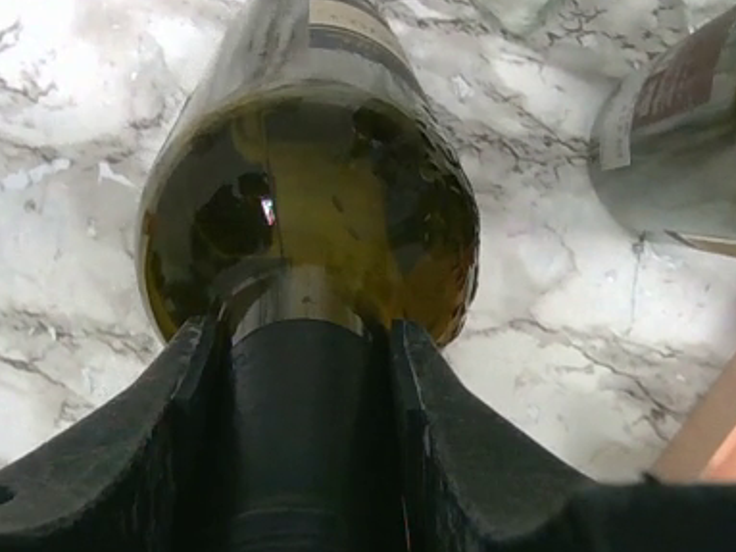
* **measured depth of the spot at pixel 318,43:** 19.3 cm
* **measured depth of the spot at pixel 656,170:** 24.6 cm
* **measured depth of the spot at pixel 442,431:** 9.0 cm
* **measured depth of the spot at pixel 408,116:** 17.3 cm
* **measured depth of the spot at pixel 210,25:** 35.8 cm
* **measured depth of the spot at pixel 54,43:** 36.3 cm
